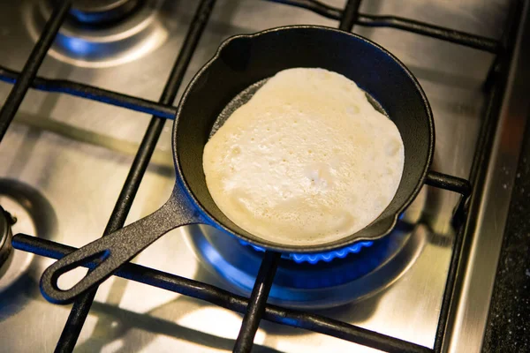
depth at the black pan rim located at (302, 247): 0.478 m.
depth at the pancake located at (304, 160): 0.545 m.
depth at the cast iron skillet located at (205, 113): 0.562 m.
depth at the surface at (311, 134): 0.555 m.
